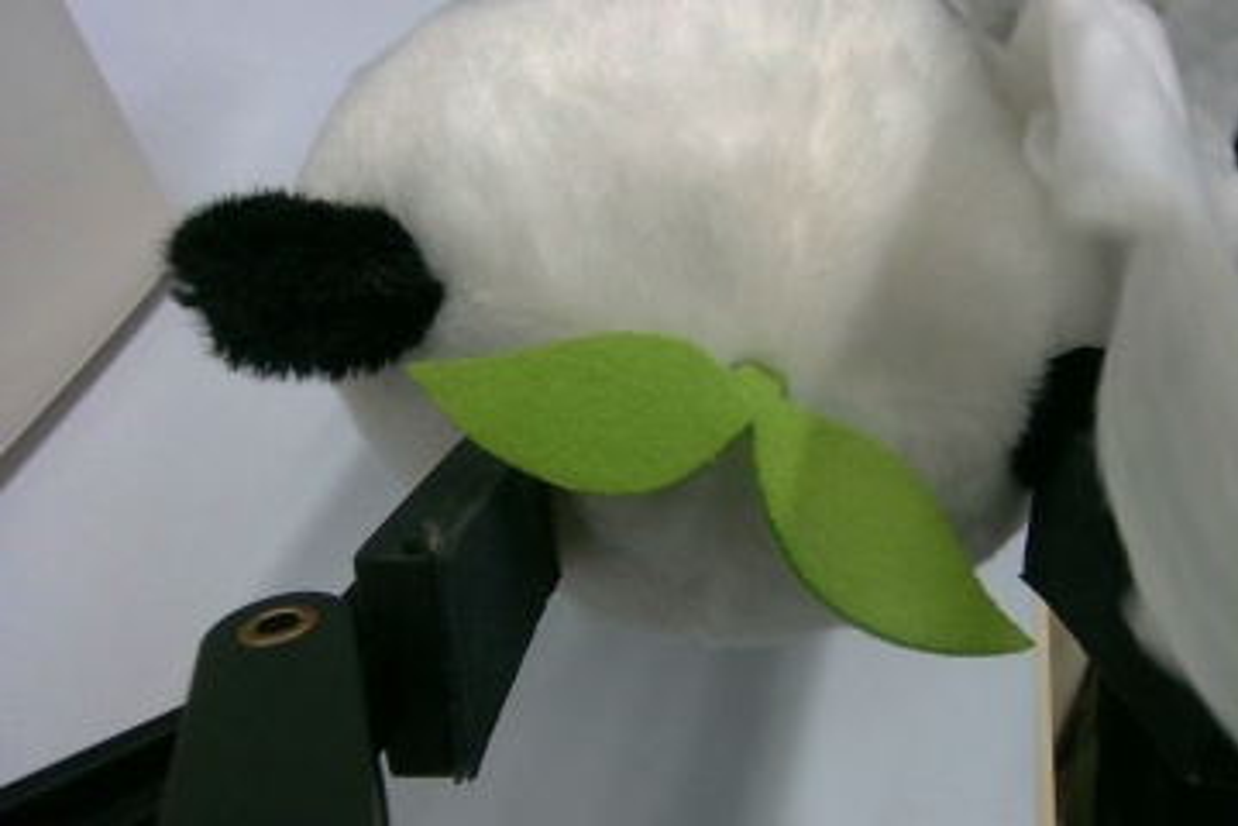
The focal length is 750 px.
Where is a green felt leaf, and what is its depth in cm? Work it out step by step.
Position in the image: (610, 407)
Endpoints: (469, 436), (741, 394)
Size in pixels = sqrt((741 - 469)**2 + (436 - 394)**2) = 275 px
Actual size ~ 2.6 cm
Depth = focal length * actual size / size in pixels = 750 * 2.6 / 275 = 7.1 cm
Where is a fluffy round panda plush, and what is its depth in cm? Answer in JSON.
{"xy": [747, 228], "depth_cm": 8.7}
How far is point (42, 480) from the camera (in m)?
0.21
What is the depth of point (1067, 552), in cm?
8.2
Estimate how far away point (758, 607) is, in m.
0.11
